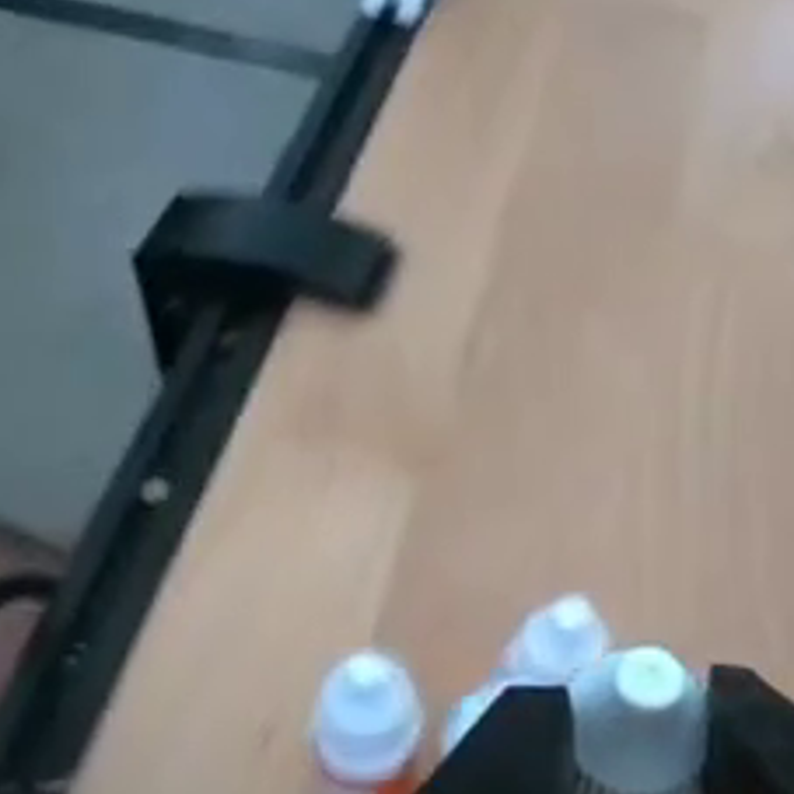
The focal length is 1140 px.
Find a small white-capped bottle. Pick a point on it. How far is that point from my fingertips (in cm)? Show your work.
Where the fingertips would meet: at (633, 710), depth ≈ 10.9 cm
Small white-capped bottle: at (365, 729), depth ≈ 17.5 cm
Forward = object depth - fingertip depth = 17.5 - 10.9 = 6.6 cm
Right of the fingertips ≈ -3.5 cm
Down from the fingertips ≈ 1.4 cm
Straight-line distance = √(forward² + right² + down²) = √(6.6² + (-3.5)² + 1.4²) = 7.6 cm
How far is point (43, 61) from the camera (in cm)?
162.1
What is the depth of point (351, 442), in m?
0.259
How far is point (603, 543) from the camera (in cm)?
25.1
